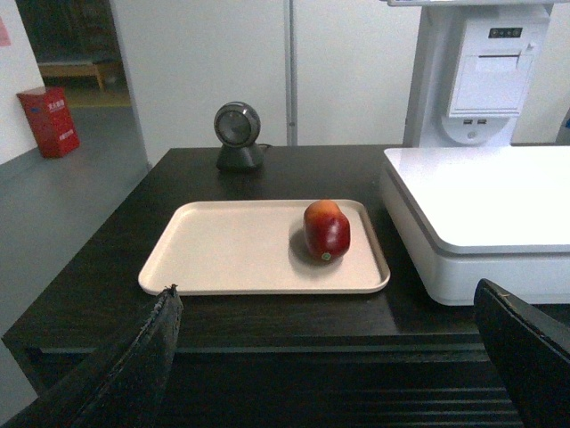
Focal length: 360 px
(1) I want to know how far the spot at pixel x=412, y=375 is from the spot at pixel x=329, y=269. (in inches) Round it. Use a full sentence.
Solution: The distance separating the spot at pixel x=412, y=375 and the spot at pixel x=329, y=269 is roughly 6 in.
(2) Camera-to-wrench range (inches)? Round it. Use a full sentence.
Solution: I can't tell, because I don't see any wrench.
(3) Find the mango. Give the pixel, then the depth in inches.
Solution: x=328, y=229, 17 in
